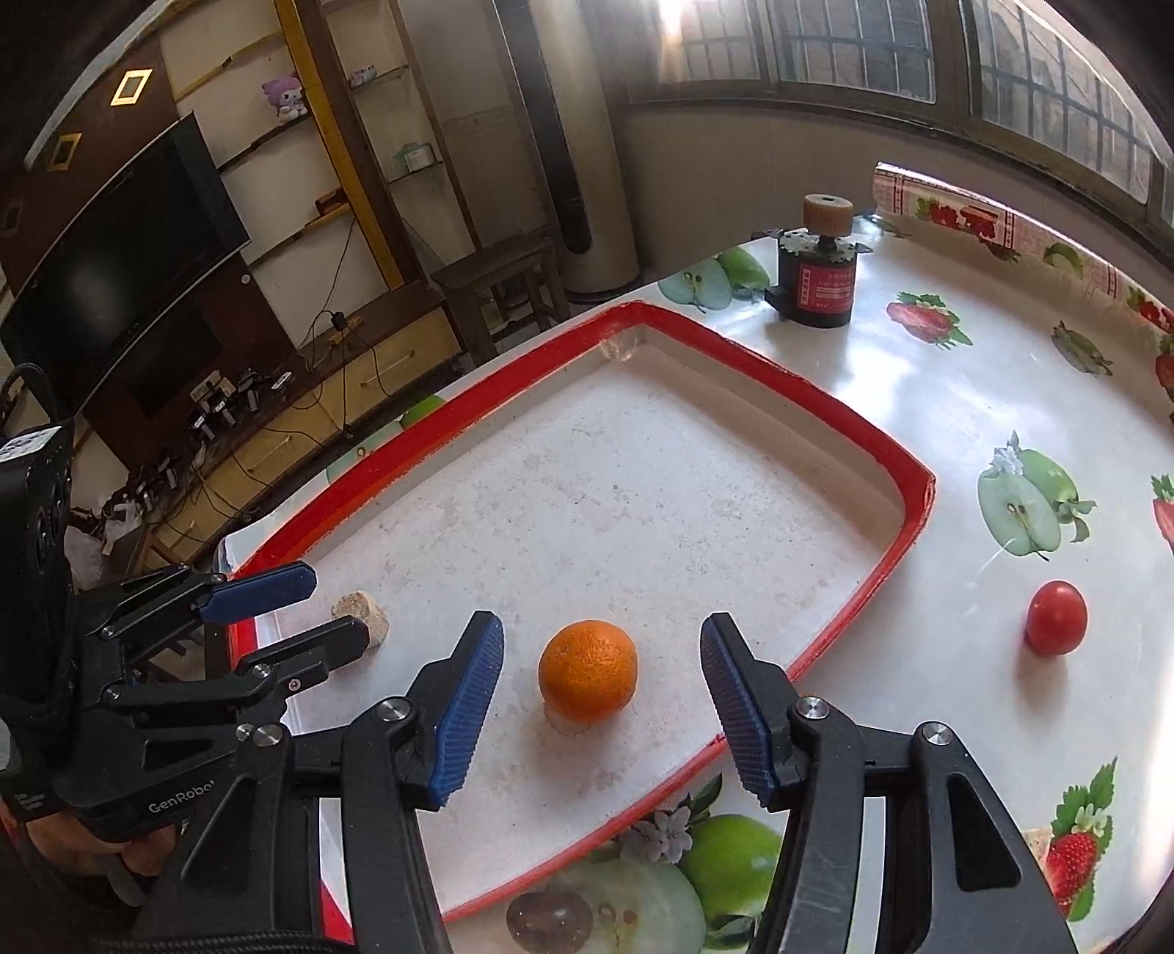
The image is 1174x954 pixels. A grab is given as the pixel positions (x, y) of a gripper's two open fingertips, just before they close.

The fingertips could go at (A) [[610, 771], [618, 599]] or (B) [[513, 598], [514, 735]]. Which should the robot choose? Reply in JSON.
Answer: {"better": "A", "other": "misses"}

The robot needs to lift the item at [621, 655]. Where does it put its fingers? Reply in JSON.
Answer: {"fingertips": [[530, 727], [657, 633]]}

